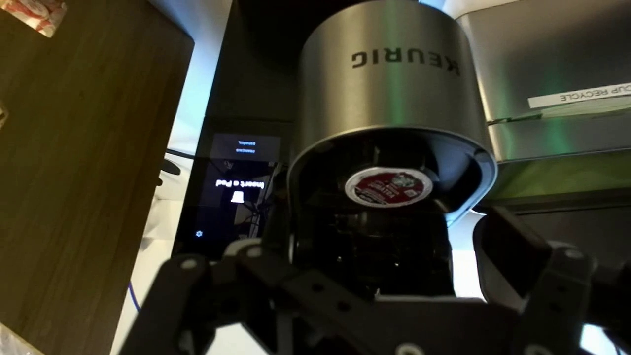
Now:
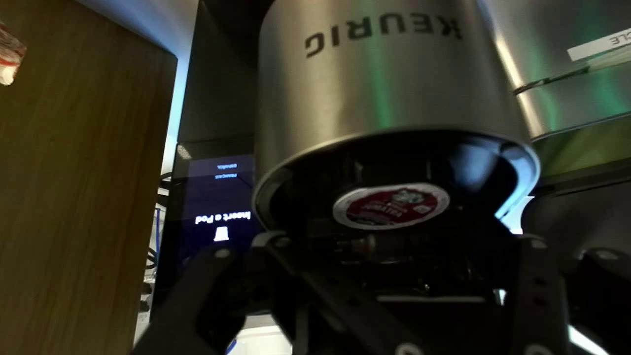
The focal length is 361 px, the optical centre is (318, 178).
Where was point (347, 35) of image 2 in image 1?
[384, 58]
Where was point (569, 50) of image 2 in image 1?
[529, 99]
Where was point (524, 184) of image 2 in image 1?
[485, 185]
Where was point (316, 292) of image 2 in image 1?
on the gripper
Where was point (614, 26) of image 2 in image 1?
[568, 86]
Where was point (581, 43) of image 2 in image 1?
[539, 95]
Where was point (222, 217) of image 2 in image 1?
[239, 183]
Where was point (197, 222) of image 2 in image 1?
[217, 184]
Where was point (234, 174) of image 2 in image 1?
[253, 150]
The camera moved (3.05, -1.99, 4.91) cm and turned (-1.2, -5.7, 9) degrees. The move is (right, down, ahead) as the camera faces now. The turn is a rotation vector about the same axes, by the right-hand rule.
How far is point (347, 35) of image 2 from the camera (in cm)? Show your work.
Match in image 1: (384, 58)
Lens distortion: small
With the camera's turn undone = (384, 58) rotated by (1.2, 5.7, -9) degrees = (401, 35)
Shift in x = 401 − 347 = 54 px
Pixels from centre = 401 − 318 = 83 px
Depth = (focal length × move right − pixels from centre × move ahead) ÷ shift = (361 × 3.05 − 83 × 4.91) ÷ 54 = (1101.05 − 407.53) ÷ 54 = 693.52 ÷ 54 = 12.8 cm
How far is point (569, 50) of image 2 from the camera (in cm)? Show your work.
Match in image 1: (529, 99)
Lens distortion: small
With the camera's turn undone = (529, 99) rotated by (1.2, 5.7, -9) degrees = (565, 48)
Shift in x = 565 − 569 = -4 px, too small to triangulate
Estimated depth ≈ 28.3 cm
